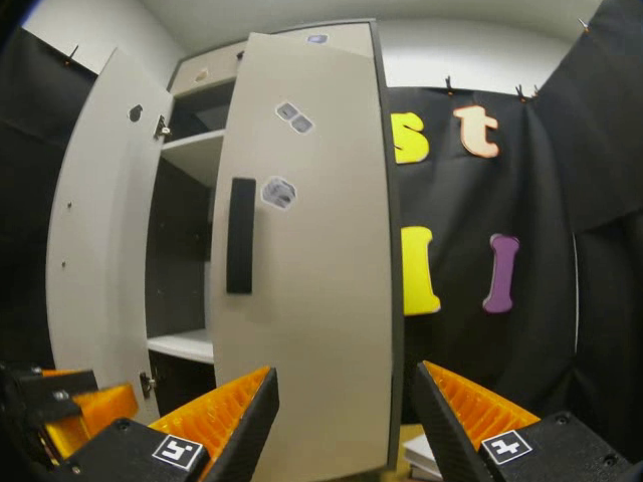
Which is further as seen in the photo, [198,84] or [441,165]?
[441,165]

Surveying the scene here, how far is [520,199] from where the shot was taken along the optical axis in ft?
2.865

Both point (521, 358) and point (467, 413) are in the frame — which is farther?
point (521, 358)

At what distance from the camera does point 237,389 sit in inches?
4.69

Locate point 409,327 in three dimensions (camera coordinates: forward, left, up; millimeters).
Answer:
(851, -262, -292)

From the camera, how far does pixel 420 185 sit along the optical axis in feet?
3.045

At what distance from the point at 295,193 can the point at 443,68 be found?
1.169 metres

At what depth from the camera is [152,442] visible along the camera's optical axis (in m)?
0.060

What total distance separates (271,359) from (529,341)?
2.984 ft

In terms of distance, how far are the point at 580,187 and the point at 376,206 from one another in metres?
0.932

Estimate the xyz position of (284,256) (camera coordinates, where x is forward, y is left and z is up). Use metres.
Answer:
(0.364, 0.044, -0.021)

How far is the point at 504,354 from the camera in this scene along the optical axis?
31.27 inches

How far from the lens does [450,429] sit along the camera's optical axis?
0.080 m

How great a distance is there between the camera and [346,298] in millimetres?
372

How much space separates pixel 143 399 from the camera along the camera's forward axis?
0.460 meters

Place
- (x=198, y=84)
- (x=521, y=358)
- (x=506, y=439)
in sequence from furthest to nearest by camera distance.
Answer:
(x=521, y=358) > (x=198, y=84) > (x=506, y=439)

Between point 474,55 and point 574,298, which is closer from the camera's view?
point 574,298

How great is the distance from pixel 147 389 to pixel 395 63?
1.519 metres

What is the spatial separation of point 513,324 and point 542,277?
0.209 meters

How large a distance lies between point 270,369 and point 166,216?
24.22 inches

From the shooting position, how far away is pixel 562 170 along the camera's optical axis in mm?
836

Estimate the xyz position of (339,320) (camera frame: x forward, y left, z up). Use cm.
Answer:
(36.5, -2.1, -11.1)

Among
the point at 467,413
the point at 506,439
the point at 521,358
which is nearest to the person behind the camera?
the point at 506,439
